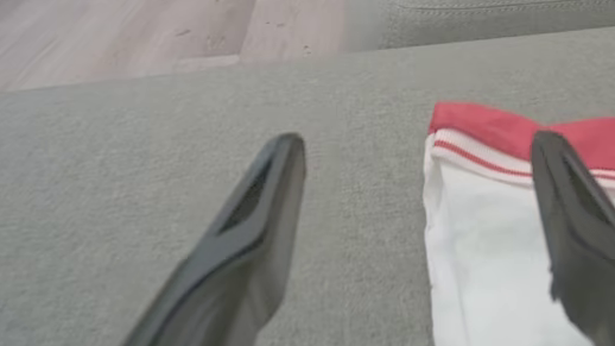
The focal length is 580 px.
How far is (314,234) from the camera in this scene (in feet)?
0.800

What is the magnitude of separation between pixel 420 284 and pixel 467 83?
157mm

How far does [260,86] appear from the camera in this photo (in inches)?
14.63

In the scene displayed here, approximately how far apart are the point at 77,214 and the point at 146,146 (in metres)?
0.054

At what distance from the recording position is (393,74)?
0.355 metres

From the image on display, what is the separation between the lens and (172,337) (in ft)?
0.228

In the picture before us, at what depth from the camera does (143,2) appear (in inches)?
62.43

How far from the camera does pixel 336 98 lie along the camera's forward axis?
1.107 ft

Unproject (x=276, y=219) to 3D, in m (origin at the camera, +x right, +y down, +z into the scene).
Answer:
(-0.004, 0.006, 0.086)

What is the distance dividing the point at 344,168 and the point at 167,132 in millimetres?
112

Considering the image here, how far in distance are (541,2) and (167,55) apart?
37.13 inches

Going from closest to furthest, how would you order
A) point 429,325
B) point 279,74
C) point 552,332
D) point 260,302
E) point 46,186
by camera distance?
point 260,302 < point 552,332 < point 429,325 < point 46,186 < point 279,74

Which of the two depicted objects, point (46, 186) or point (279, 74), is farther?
point (279, 74)

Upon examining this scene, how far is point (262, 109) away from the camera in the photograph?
13.29 inches

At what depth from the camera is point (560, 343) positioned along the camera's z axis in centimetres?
16.5

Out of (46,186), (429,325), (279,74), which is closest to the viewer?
(429,325)

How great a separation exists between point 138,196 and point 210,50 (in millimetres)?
1056

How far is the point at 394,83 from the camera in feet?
1.129

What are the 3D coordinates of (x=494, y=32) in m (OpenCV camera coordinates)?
(0.180, -0.135, 0.531)

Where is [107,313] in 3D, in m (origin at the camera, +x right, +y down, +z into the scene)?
(-0.071, 0.050, 0.233)

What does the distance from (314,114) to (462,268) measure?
0.153 m

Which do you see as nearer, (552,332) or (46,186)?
(552,332)

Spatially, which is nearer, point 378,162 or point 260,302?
point 260,302
